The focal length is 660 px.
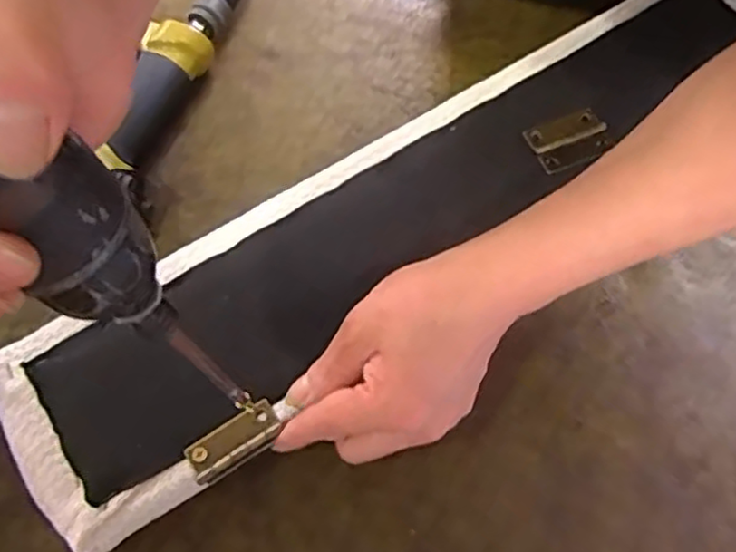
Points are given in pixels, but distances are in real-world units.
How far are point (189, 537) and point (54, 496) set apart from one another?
0.241ft

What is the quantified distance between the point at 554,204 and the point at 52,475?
0.294 m

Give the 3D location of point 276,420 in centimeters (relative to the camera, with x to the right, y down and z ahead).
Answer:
(-4.9, 7.7, 35.5)

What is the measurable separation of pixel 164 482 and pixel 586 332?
263 mm

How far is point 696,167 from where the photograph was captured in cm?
30.2

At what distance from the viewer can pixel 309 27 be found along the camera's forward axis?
1.720 ft

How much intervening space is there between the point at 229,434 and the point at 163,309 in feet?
0.396

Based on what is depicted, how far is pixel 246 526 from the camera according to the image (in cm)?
37.0

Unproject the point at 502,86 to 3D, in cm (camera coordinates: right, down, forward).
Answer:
(9.2, -13.0, 44.8)

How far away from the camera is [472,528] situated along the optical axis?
0.367 m

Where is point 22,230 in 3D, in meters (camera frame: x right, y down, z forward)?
(-0.096, -0.013, 0.188)

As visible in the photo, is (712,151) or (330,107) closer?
(712,151)

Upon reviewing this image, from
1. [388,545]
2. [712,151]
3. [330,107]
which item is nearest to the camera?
[712,151]

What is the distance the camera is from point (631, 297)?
16.73 inches

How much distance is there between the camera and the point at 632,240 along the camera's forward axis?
1.045ft

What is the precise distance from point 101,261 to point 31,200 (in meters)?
0.030

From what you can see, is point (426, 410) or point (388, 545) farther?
point (388, 545)

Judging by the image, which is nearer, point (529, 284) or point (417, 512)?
point (529, 284)

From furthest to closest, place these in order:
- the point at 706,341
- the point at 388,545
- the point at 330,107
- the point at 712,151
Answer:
1. the point at 330,107
2. the point at 706,341
3. the point at 388,545
4. the point at 712,151

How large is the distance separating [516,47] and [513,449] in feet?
1.007

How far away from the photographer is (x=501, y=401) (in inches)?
15.64

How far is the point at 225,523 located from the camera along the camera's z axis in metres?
0.371

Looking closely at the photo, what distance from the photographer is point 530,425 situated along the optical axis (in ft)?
1.286
